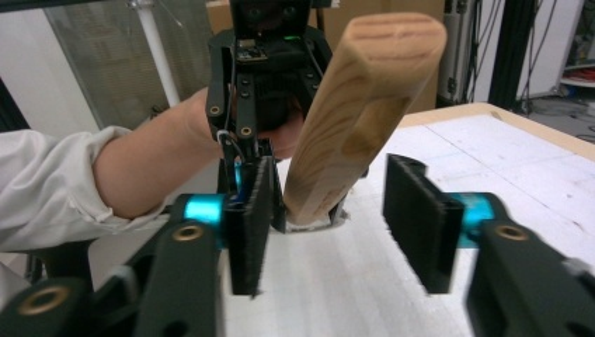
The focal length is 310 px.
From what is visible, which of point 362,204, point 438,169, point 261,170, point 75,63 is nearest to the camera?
point 261,170

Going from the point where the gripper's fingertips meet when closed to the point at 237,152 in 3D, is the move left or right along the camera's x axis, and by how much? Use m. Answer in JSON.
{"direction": "left", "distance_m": 0.039}

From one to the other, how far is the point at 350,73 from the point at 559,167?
488mm

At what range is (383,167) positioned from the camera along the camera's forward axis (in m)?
0.478

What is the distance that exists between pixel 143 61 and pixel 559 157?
2.373 m

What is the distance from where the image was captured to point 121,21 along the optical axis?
201.3 cm

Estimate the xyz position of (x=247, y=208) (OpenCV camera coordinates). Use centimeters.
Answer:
(-1.2, 1.0, 7.5)

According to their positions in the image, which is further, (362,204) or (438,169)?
(438,169)

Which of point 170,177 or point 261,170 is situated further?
point 170,177

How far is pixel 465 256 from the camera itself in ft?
0.997

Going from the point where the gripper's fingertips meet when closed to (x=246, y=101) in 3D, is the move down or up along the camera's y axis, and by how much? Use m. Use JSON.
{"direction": "up", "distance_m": 0.043}

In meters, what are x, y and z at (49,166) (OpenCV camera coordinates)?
(-0.256, -0.002, 0.312)

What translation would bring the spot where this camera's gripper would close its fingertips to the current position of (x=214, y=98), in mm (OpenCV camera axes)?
(-55, -44, 55)

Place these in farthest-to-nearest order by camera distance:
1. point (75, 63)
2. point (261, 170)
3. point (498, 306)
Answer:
1. point (75, 63)
2. point (261, 170)
3. point (498, 306)

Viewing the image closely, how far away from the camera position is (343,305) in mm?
273

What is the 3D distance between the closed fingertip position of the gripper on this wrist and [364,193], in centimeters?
32.3

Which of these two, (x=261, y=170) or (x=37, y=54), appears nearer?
(x=261, y=170)

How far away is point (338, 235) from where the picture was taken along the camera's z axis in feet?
1.165

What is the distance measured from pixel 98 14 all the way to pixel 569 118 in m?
3.136

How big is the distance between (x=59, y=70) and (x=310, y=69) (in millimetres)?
2430

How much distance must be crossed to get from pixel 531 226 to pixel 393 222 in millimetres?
320

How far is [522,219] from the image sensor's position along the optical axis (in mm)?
337

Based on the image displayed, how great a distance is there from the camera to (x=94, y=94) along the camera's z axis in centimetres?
213.9

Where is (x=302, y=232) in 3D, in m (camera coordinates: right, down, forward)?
(0.005, 0.078, 0.368)

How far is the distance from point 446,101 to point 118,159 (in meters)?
2.252

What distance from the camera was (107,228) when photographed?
1.117 feet

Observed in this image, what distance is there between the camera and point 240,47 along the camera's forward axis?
186mm
